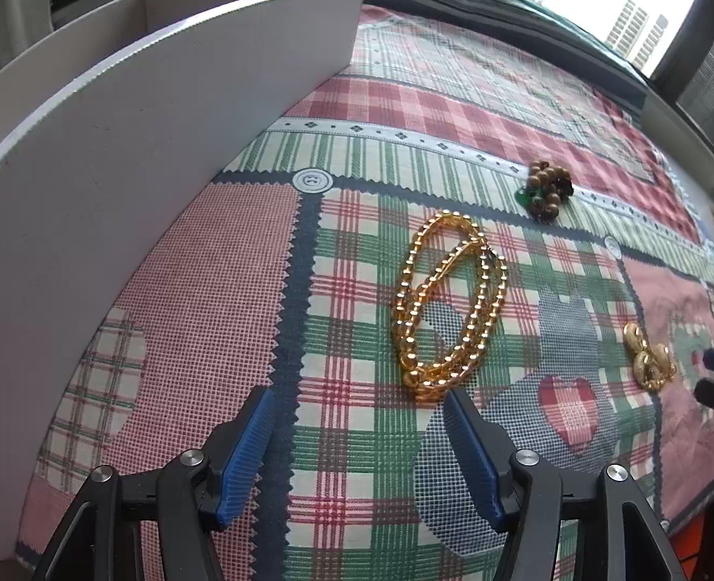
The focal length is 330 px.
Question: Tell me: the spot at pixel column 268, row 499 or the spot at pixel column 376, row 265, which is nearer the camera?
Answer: spot at pixel column 268, row 499

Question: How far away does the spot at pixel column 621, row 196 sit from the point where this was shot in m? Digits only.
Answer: 0.265

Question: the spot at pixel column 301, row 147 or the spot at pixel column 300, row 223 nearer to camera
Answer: spot at pixel column 300, row 223

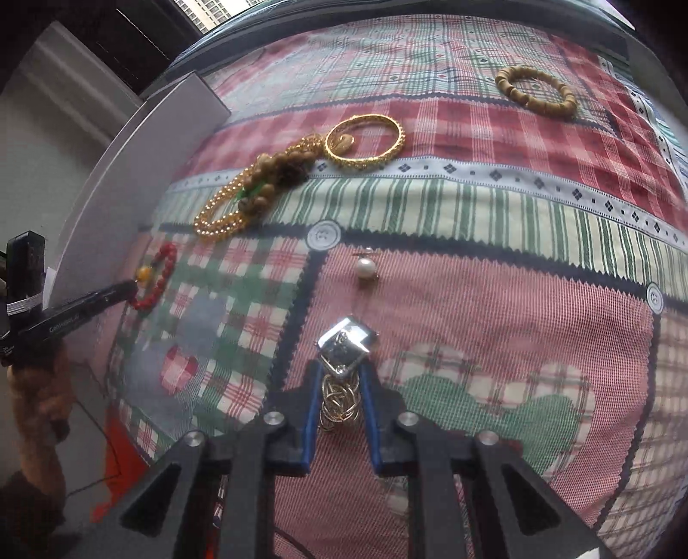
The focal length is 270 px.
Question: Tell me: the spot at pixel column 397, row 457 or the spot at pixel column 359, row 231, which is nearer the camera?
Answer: spot at pixel column 397, row 457

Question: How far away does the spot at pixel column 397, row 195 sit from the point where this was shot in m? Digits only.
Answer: 0.159

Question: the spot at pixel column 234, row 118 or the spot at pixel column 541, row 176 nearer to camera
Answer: spot at pixel column 541, row 176

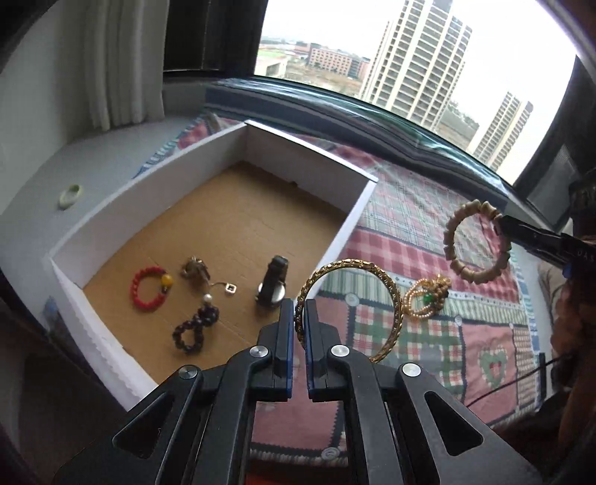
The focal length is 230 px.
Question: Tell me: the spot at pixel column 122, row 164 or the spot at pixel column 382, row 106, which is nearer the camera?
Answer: spot at pixel column 122, row 164

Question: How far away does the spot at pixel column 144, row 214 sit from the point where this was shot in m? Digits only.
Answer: 0.324

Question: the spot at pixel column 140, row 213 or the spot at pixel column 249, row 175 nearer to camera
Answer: spot at pixel column 140, row 213

